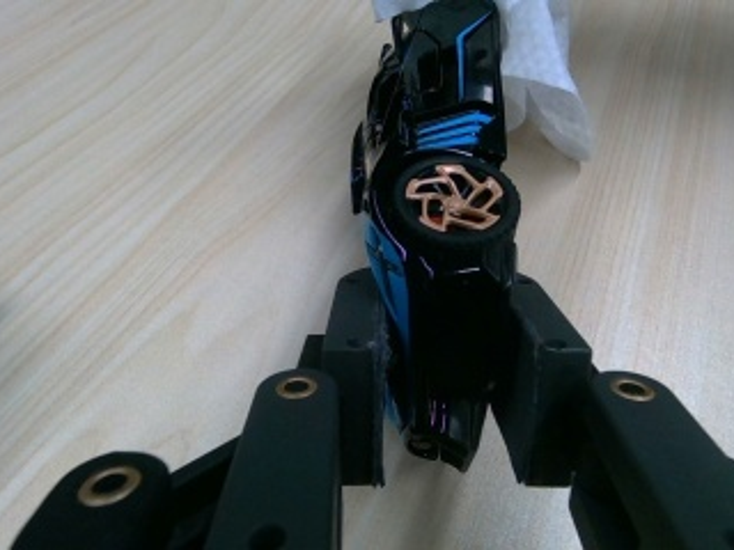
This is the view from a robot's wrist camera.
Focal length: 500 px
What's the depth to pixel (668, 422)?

6.1 cm

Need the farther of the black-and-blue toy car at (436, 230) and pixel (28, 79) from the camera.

Pixel (28, 79)

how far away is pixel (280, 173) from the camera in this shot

18.4 cm

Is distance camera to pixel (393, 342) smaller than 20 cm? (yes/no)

Yes

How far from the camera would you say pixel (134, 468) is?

6.0 cm

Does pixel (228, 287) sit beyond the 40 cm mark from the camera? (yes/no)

No

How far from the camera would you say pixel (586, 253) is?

15.7 cm

